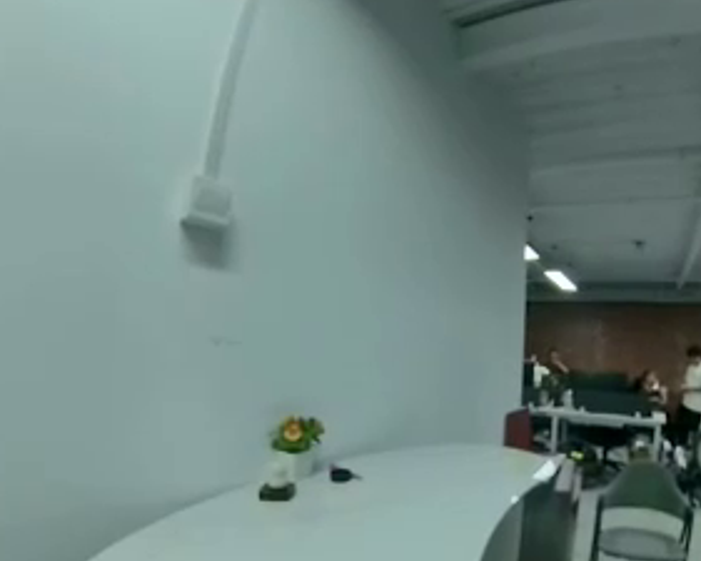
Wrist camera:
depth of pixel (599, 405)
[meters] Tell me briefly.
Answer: Around 2.98 m.
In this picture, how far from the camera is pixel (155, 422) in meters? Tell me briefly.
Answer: I'd say 0.66 m.
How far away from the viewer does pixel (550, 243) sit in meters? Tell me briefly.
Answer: About 3.96 m.
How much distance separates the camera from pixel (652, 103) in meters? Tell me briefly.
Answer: Depth: 1.68 m.
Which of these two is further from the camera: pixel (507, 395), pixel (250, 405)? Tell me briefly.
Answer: Pixel (507, 395) is deeper.
